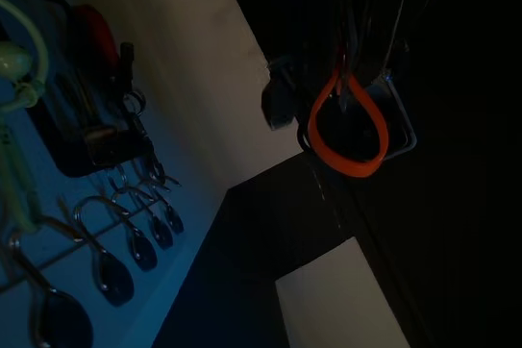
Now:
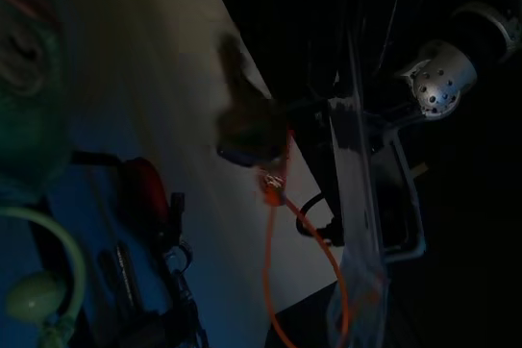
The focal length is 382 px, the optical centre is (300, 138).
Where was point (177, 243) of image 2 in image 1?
[130, 90]
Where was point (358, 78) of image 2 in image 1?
on the gripper
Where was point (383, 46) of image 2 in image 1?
on the gripper
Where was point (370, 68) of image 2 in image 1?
on the gripper
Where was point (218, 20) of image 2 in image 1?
out of view
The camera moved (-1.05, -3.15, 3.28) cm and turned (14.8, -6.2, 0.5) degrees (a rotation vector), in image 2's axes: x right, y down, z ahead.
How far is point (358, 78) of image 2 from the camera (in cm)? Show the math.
Match in image 1: it moves with the camera, so can't triangulate
Depth by eye ~ 8.5 cm
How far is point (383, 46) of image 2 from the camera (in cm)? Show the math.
Match in image 1: it moves with the camera, so can't triangulate
Depth by eye ~ 8.2 cm
